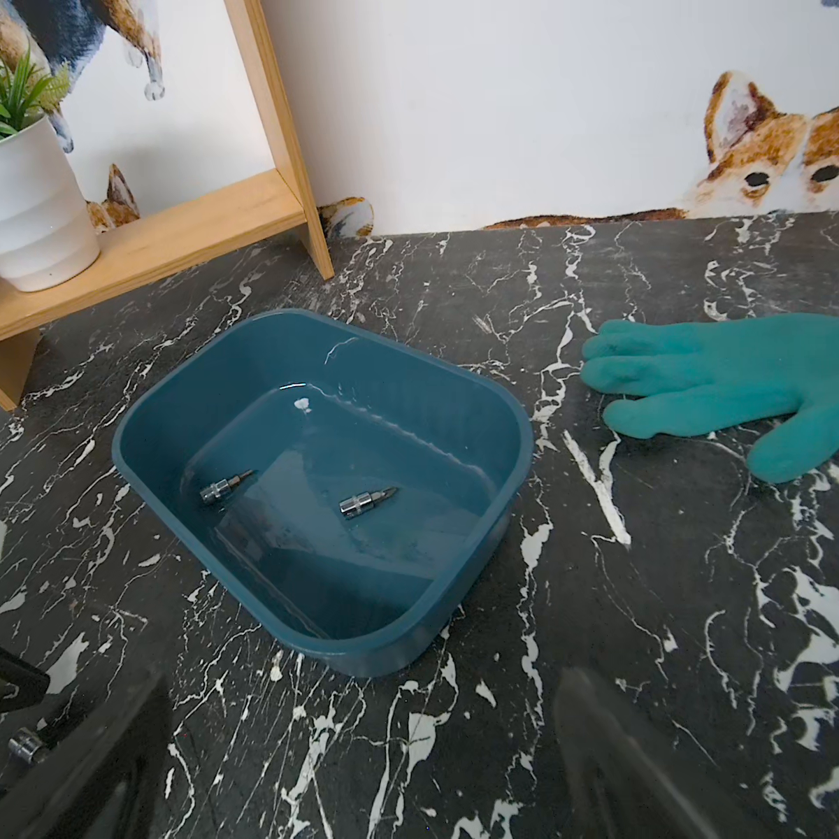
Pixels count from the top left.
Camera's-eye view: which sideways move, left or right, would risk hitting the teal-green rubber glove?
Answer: right
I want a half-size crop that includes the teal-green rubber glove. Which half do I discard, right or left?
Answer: left
